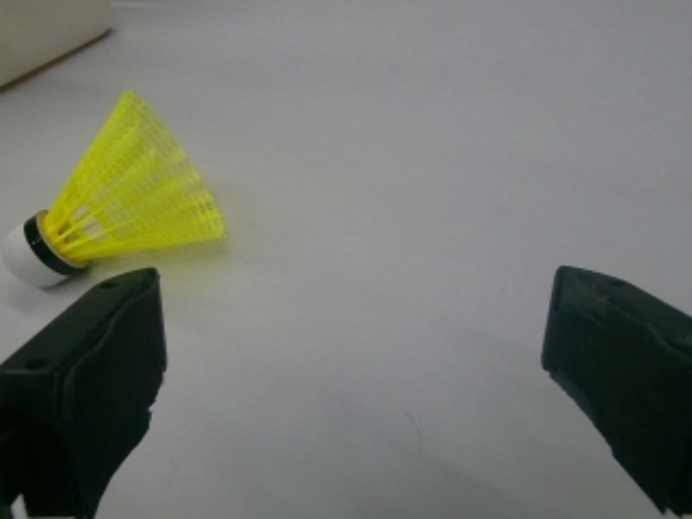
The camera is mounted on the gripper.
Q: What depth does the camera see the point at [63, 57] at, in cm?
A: Roughly 37cm from the viewpoint.
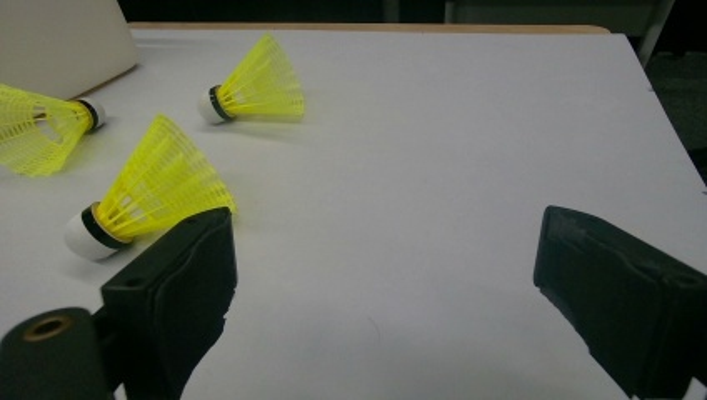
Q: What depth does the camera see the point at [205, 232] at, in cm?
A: Roughly 8cm from the viewpoint.
